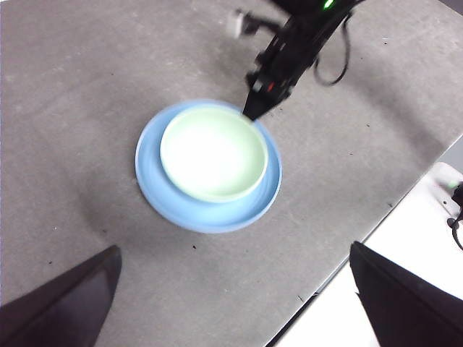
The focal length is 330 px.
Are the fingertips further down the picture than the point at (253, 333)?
no
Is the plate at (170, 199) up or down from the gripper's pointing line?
down
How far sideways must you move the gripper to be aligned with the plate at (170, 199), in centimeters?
9.2 cm left
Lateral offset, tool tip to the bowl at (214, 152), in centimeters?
3.3 cm left
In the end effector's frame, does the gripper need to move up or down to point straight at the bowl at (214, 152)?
down
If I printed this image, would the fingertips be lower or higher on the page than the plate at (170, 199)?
lower
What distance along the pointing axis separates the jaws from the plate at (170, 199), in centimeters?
30.1 cm
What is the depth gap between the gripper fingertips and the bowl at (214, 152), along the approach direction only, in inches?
13.5 in
